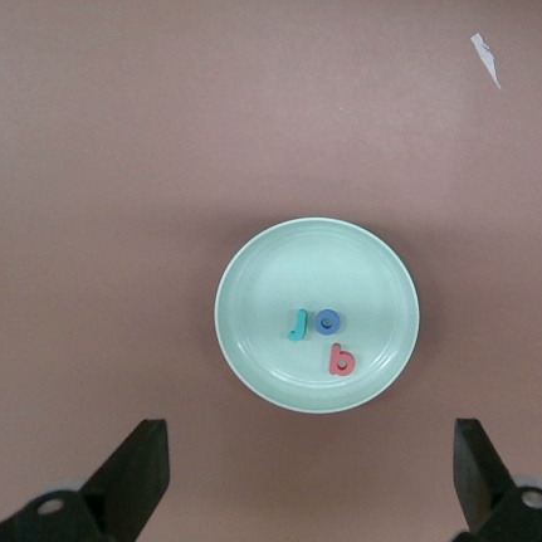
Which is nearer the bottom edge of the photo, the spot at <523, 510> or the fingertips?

the spot at <523, 510>

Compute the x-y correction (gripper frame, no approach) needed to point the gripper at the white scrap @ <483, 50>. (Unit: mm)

right: 141 mm, up: 218 mm

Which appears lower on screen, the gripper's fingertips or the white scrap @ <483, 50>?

the gripper's fingertips

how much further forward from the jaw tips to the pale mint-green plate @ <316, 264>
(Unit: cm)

32.5 cm

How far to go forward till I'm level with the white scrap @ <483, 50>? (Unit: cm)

30.9 cm

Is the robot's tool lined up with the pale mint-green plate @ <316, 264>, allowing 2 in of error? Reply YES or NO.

YES

